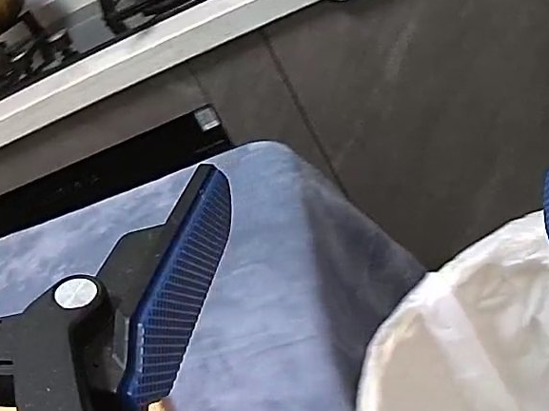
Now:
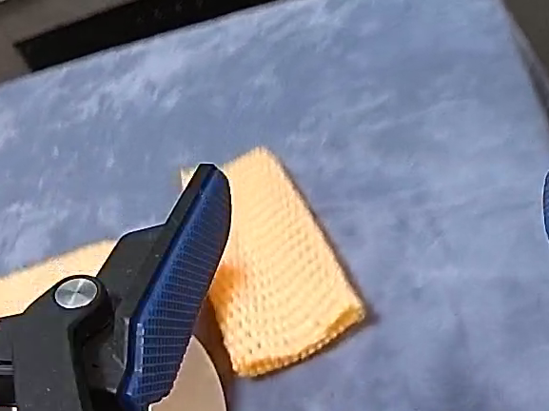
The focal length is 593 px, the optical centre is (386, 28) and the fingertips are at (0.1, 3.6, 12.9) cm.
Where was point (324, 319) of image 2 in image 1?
out of view
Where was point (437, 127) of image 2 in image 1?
[235, 289]
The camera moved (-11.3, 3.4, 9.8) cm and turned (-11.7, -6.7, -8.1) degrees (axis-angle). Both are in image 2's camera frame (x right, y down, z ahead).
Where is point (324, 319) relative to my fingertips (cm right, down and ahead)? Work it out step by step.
Same point in image 1: out of view, so can't triangulate
Depth by eye: about 23.3 cm
Right of the camera: about -2.7 cm
Down from the camera: about 12.6 cm
From the fingertips = (right, down, depth) - fingertips = (-2.7, 12.6, 23.3) - (0.1, 3.6, 12.9) = (-2.8, 9.0, 10.4) cm
Between the fingers? no
